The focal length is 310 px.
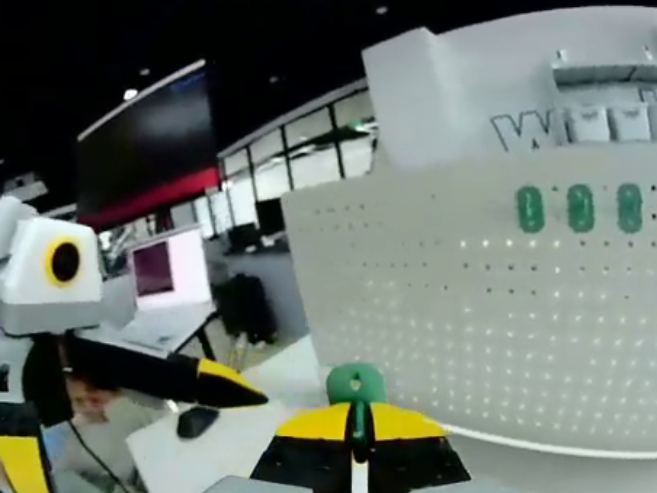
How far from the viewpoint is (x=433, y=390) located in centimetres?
37.8

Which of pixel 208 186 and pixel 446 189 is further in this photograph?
pixel 208 186

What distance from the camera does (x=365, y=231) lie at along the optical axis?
0.397m

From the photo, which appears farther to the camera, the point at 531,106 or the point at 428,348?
the point at 531,106

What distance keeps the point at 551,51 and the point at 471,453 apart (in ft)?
9.467

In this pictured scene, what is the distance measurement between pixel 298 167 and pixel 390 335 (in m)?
4.443

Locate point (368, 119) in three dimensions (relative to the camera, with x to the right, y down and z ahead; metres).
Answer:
(0.473, -1.591, 3.618)

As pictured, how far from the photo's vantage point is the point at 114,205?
0.739 m

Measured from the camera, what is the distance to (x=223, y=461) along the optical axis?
0.384 m

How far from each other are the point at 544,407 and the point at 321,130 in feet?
14.158

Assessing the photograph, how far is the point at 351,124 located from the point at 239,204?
9.632ft

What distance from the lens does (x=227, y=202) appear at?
19.041 feet

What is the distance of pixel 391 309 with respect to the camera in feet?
1.302

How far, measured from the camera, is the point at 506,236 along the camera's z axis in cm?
27.0

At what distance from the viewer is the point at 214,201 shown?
579.0 cm

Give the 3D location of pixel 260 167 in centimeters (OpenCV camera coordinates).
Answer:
(-119.7, -137.5, 521.0)

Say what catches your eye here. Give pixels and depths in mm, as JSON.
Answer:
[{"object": "green hook assembly", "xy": [355, 386], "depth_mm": 121}]

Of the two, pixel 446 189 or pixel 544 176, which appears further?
pixel 446 189
